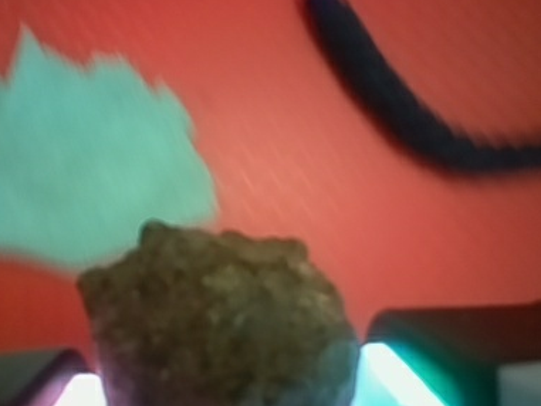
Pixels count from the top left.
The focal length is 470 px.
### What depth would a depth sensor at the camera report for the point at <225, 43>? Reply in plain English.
18.8 cm or so.

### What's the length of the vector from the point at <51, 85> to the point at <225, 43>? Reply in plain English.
Just about 7.0 cm.

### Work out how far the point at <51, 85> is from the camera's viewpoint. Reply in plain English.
I'd say 17.2 cm.

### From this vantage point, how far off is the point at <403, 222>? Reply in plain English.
It's 19.4 cm away.

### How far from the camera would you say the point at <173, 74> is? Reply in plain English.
Looks like 18.3 cm.

